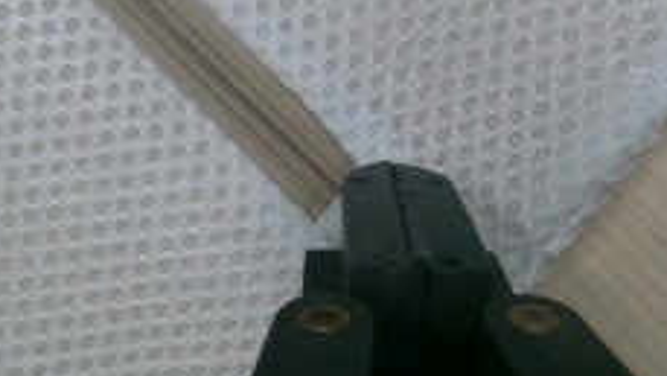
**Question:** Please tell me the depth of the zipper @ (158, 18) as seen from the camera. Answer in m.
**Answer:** 0.120

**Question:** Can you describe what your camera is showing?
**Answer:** My closed black gripper is over a white mesh fabric with a beige zipper, lying on a light wood-look surface.

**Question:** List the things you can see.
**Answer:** White mesh fabric, beige zipper, wood-look surface, my black gripper

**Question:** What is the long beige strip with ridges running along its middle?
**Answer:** A zipper

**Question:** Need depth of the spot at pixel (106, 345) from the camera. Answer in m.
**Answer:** 0.119

